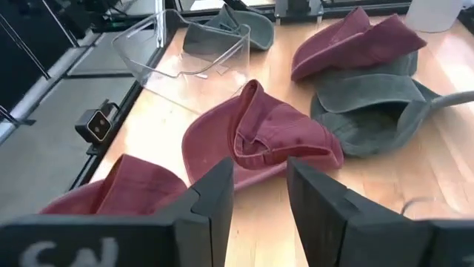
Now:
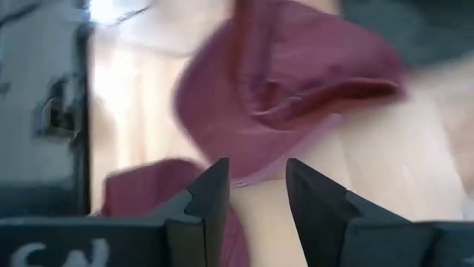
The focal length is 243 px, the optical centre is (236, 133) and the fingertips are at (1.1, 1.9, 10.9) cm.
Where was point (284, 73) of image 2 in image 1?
[265, 136]
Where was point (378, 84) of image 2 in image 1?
[322, 150]
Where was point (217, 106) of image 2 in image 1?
[216, 147]
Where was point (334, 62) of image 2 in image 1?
[298, 136]
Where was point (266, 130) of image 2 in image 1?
[241, 168]
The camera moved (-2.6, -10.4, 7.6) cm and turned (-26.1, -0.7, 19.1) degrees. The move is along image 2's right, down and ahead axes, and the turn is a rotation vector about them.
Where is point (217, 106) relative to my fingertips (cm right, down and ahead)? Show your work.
Match in image 1: (216, 147)
Lens distortion: small
Corrected for the turn = (216, 147) rotated by (26.1, 0.7, -19.1) degrees = (204, 39)
Parallax in y = 39 - 106 = -67 px
Pixels from centre = 39 - 133 = -94 px
Depth = (focal length * move down - pixels from centre * move ahead) / parallax = (243 * (-10.4) - (-94) * 7.6) / (-67) = (-2527.2 - (-714.4)) / (-67) = -1812.8 / (-67) = 27.1 cm
Right of the camera = (x - centre x) * depth / focal length = (217 - 236) * 27.1 / 243 = -2.1 cm
Down from the camera = (y - centre y) * depth / focal length = (106 - 133) * 27.1 / 243 = -3.0 cm
From the fingertips = (right, down, depth) - fingertips = (-2.1, -3.0, 27.1) - (1.1, 1.9, 10.9) = (-3.2, -4.9, 16.2) cm
Is that point where the fingertips would close? no
